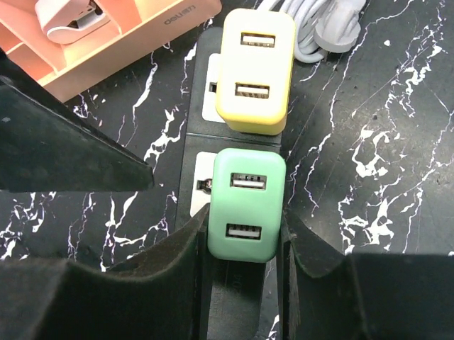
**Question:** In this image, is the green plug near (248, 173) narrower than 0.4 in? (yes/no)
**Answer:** no

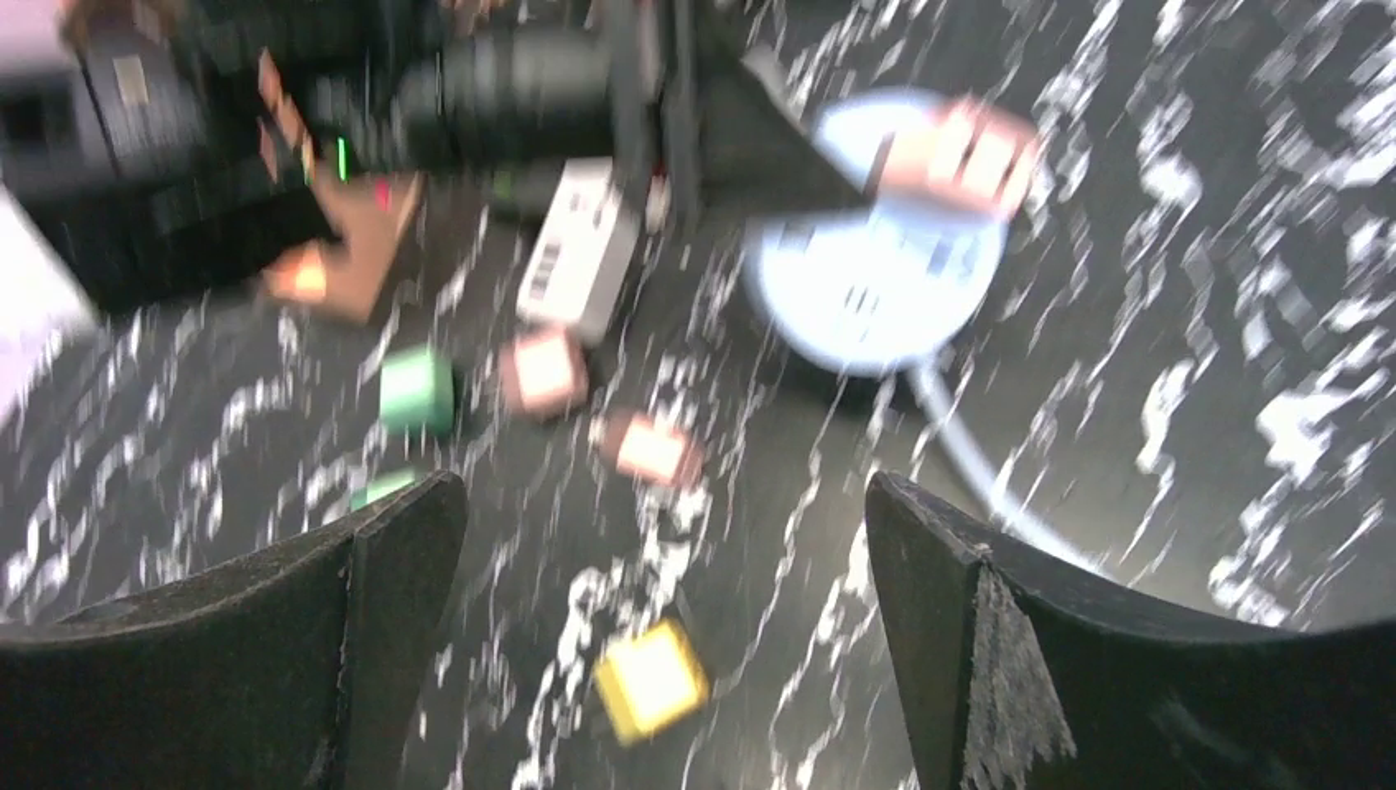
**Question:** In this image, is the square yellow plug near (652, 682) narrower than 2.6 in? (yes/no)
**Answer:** yes

